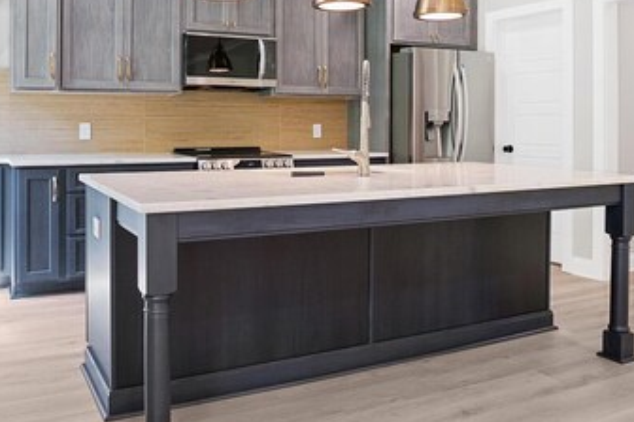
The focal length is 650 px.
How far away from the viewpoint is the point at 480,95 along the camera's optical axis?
5.38m

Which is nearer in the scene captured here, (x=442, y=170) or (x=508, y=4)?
(x=442, y=170)

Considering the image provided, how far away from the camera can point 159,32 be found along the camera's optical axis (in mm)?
4530

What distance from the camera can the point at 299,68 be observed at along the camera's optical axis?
515 cm

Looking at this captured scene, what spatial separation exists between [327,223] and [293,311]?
656mm

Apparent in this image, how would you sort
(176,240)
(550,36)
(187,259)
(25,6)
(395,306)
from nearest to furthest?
(176,240) → (187,259) → (395,306) → (25,6) → (550,36)

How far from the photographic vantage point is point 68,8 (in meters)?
4.20

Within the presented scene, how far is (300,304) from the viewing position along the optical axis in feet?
9.46

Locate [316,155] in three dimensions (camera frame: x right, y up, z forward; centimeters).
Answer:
(-1, 45, 515)

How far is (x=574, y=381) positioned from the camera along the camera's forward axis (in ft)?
9.90

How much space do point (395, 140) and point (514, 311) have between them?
6.87ft

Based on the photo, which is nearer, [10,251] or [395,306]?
[395,306]

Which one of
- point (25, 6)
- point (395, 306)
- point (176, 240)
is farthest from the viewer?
point (25, 6)

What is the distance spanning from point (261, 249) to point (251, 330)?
34cm

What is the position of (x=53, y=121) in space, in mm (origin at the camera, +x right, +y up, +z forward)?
(-1922, 651, 4583)

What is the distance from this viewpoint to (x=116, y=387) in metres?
2.52

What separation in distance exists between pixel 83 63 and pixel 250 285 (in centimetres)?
244

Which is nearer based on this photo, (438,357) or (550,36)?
(438,357)

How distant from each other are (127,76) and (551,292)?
323 cm

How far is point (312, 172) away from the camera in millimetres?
3056

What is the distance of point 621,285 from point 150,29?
3335mm

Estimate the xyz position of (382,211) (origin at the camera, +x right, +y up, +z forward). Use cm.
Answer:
(24, 0, 248)

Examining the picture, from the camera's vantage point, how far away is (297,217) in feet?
7.47
